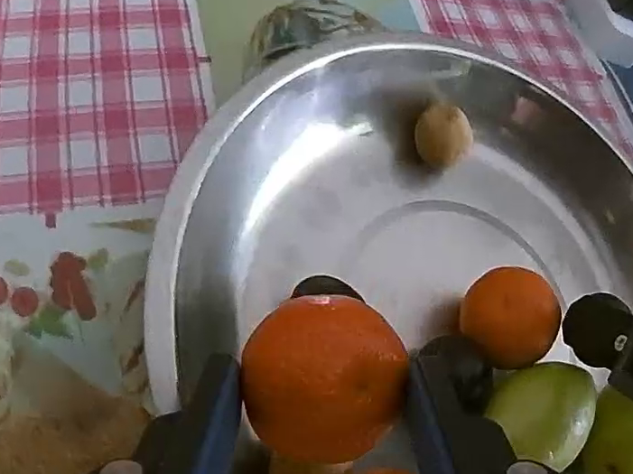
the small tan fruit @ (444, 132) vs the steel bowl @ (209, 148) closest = steel bowl
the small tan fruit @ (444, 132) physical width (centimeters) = 2.6
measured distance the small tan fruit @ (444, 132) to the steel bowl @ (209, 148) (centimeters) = 10.0
